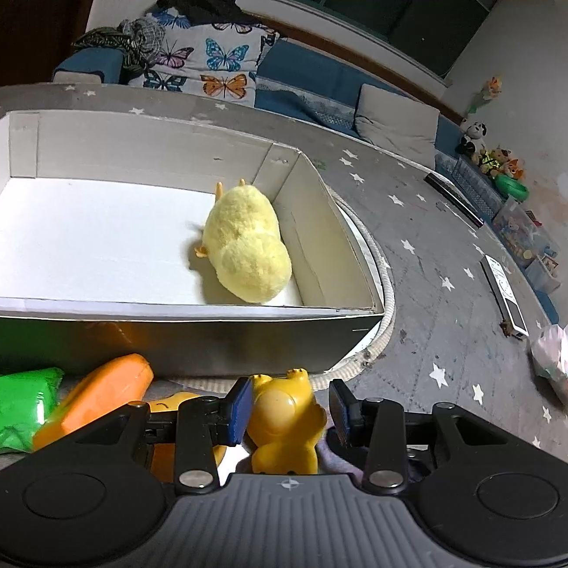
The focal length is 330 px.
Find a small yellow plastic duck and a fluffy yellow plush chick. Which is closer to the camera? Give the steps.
Small yellow plastic duck: pixel (285, 420), depth ~ 14.1 cm
Fluffy yellow plush chick: pixel (246, 245), depth ~ 19.6 cm
Compare the depths: 14.1 < 19.6
Answer: small yellow plastic duck
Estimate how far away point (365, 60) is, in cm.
184.2
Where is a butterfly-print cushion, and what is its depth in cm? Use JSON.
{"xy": [211, 57], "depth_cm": 114.2}
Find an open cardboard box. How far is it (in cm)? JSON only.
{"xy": [158, 341], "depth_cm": 13.8}
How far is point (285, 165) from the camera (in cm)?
28.9
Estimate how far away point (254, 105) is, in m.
1.376
